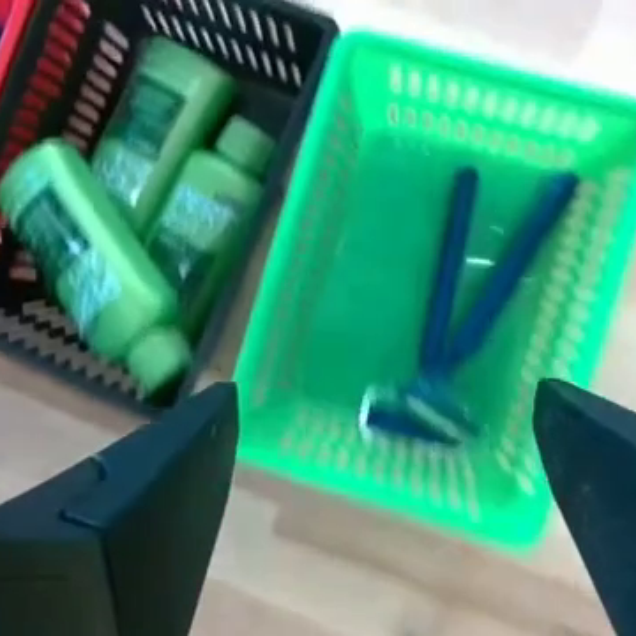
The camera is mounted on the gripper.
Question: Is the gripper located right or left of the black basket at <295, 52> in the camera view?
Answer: right

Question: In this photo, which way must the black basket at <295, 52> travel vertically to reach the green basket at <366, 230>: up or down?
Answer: down

